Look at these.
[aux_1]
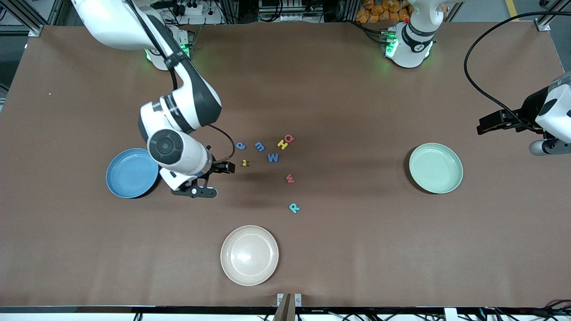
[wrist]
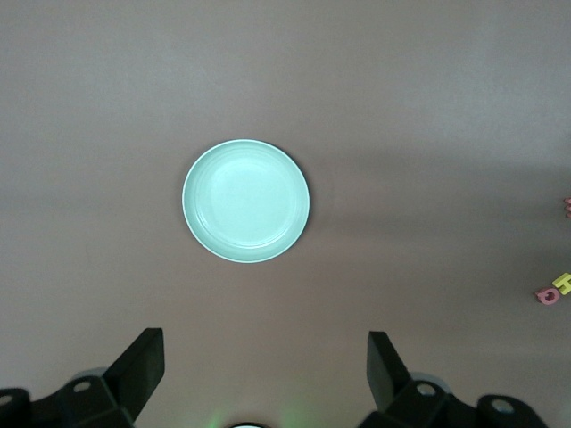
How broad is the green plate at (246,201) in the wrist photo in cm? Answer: Around 20.0 centimetres.
